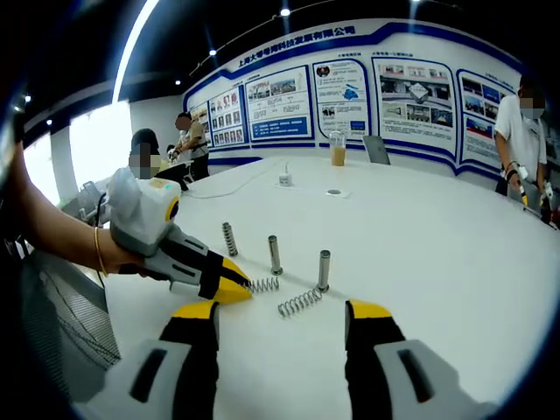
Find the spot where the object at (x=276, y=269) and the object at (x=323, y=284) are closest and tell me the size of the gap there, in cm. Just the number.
5.5
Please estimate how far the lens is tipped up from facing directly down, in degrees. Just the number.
66
